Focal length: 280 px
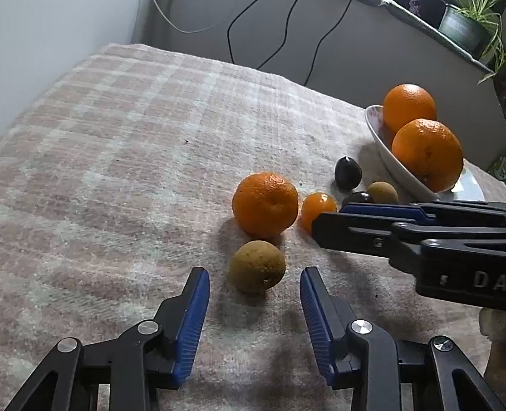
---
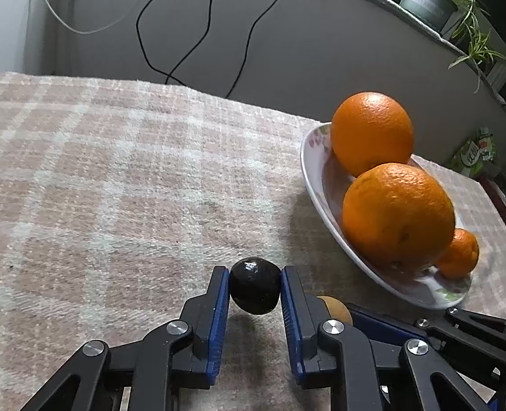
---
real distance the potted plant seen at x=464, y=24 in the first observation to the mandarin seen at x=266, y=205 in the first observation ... 82.9 centimetres
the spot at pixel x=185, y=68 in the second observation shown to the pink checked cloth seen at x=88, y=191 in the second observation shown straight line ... 40.0 centimetres
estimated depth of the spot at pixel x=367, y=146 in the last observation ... 17.0 centimetres
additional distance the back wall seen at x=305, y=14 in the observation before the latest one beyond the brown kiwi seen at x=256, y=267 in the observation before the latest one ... 35.1 centimetres
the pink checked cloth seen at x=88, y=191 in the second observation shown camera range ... 14.3 centimetres
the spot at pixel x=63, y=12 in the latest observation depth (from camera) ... 32.1 centimetres
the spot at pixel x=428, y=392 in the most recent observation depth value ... 4.7 centimetres
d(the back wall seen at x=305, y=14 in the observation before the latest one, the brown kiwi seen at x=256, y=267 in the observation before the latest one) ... 56.0 centimetres
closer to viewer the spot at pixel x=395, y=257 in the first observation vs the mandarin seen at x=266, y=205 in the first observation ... the spot at pixel x=395, y=257 in the first observation
